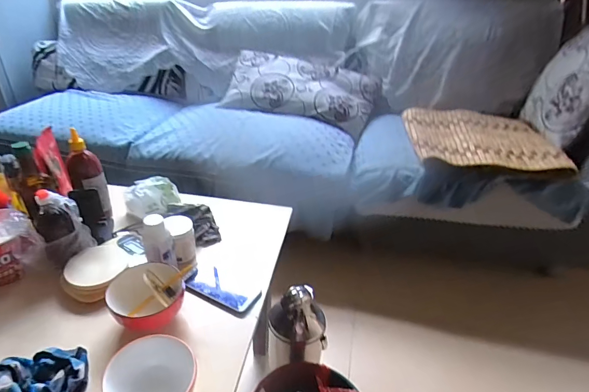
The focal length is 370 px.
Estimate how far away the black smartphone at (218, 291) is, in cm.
73.7
